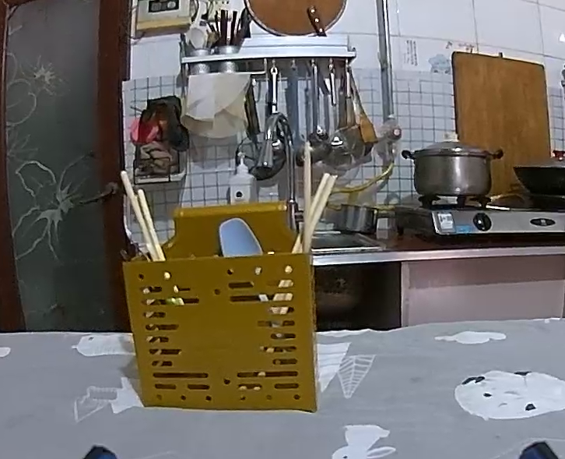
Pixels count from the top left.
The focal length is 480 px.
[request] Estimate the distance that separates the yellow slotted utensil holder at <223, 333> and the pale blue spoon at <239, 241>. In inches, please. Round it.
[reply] approx. 3 in
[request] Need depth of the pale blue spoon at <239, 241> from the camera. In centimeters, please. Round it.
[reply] approx. 42 cm
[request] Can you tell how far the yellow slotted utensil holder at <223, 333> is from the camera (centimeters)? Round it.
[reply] approx. 37 cm
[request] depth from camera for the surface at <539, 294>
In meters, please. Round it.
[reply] approx. 1.27 m
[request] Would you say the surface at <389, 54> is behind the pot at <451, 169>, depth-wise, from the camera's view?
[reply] yes
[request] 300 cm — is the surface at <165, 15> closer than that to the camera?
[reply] yes
